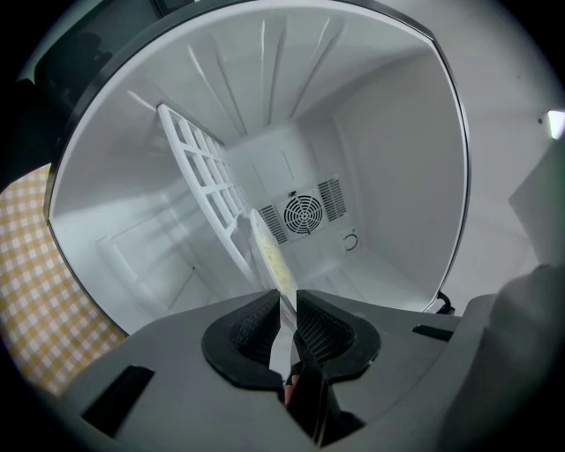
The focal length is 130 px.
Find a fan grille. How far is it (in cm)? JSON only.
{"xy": [302, 212], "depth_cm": 26.1}
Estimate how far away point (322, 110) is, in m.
0.186
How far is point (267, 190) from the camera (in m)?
0.245
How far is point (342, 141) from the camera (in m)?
0.226
